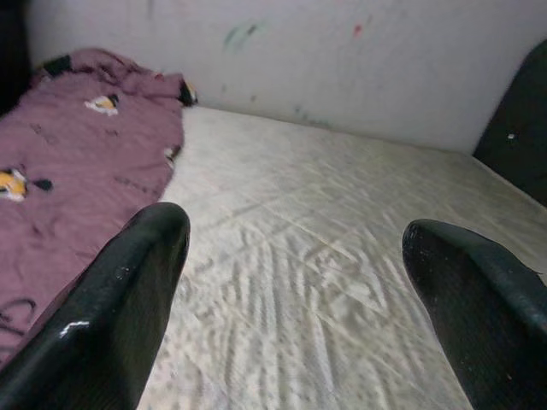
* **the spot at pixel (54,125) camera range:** 85 cm
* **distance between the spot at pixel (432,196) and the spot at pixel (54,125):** 108 cm
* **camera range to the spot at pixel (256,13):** 120 cm
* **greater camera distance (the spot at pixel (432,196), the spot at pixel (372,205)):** The spot at pixel (432,196)
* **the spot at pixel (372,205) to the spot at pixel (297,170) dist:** 23 cm
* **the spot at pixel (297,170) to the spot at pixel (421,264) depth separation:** 92 cm
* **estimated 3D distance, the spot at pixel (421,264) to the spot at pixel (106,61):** 131 cm
